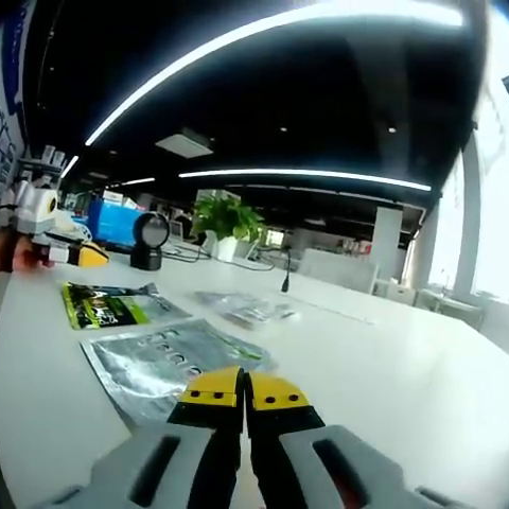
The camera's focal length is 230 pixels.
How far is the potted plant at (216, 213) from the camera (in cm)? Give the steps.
True size ≈ 25.8 cm
Edge pixels: (203, 198), (239, 239)
Apparent size = sqrt((239 - 203)^2 + (239 - 198)^2) = 55 px
Depth = focal length * true size / apparent size = 230 * 25.8 / 55 = 107.9 cm
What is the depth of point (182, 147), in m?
4.02
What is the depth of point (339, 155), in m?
3.33
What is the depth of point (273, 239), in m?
5.47
